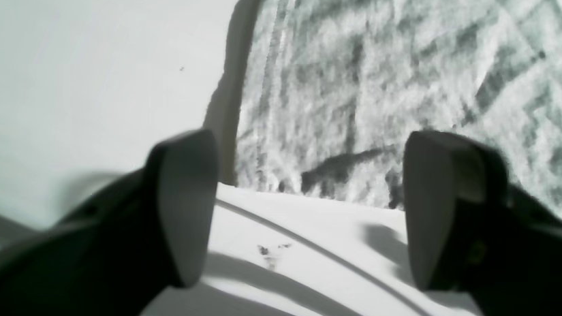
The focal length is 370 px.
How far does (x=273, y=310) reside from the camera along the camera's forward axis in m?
0.20

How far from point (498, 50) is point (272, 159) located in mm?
180

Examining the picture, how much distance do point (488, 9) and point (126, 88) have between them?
0.25 m

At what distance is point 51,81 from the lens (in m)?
0.24

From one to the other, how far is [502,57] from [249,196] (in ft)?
0.66

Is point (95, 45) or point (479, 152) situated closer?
point (479, 152)

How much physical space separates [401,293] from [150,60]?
206mm

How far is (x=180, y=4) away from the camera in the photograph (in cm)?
25.7

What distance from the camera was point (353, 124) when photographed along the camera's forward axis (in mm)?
232

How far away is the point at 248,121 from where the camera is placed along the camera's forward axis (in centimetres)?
22.8

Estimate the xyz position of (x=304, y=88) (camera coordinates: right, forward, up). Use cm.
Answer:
(1.5, 23.8, 4.4)

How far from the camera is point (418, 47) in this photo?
25.1 cm

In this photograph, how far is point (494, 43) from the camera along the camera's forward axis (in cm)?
25.4

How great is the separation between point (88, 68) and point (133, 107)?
0.04 metres

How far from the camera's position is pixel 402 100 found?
23.8 centimetres

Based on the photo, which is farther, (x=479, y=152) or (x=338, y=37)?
(x=338, y=37)

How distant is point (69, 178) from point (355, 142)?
0.17 meters

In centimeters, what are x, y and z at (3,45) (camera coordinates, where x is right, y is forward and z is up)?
(-16.3, 23.9, 6.6)

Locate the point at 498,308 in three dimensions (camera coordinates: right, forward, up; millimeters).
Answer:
(46, 73, -32)

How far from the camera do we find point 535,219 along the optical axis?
2.68 inches

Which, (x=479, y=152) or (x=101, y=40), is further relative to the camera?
(x=101, y=40)
